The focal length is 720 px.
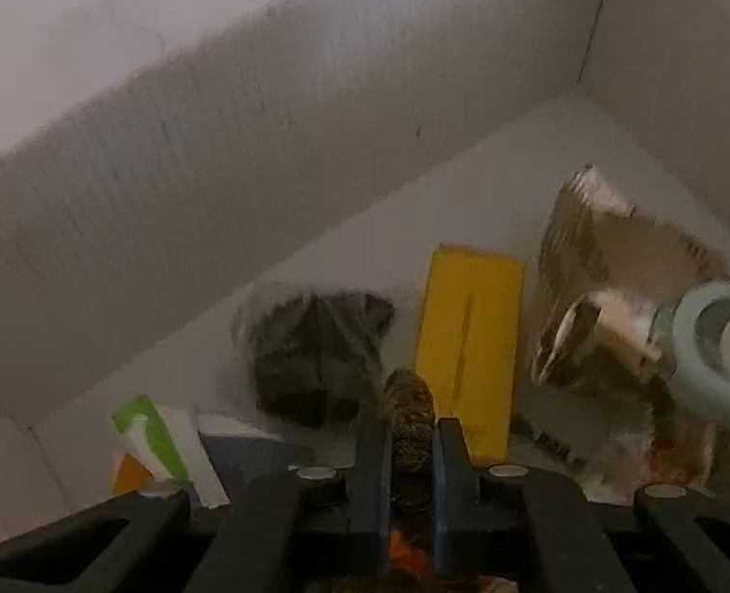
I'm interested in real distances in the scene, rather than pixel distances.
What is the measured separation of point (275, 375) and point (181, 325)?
1.99 inches

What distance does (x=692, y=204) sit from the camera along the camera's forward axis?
0.932 feet

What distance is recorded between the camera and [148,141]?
0.184 m

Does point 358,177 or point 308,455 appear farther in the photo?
point 358,177

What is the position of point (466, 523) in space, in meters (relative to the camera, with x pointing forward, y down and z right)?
(0.097, 0.032, 0.014)

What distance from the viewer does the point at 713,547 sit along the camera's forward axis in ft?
0.251

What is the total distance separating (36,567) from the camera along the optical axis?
3.07 inches

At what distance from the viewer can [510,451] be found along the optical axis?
0.234m

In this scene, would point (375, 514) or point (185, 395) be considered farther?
point (185, 395)

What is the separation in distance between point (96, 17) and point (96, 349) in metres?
0.208

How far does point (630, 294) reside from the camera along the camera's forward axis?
0.194m

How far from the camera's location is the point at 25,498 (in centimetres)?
17.9

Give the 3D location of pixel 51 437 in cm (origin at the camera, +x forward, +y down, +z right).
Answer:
(23.8, 5.1, -11.3)

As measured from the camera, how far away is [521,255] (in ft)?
0.894

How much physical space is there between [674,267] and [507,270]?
0.055 meters

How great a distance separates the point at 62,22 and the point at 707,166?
1.080 ft

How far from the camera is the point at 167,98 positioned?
0.586 feet

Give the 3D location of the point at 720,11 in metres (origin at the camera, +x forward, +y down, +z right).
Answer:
(0.218, -0.100, 0.125)

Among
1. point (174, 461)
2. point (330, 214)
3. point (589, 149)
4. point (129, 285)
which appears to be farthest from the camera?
point (589, 149)

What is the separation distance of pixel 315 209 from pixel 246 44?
0.084m

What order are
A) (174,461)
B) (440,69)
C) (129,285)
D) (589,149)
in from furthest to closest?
(589,149), (440,69), (129,285), (174,461)

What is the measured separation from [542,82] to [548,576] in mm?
253

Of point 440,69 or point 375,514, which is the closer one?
point 375,514
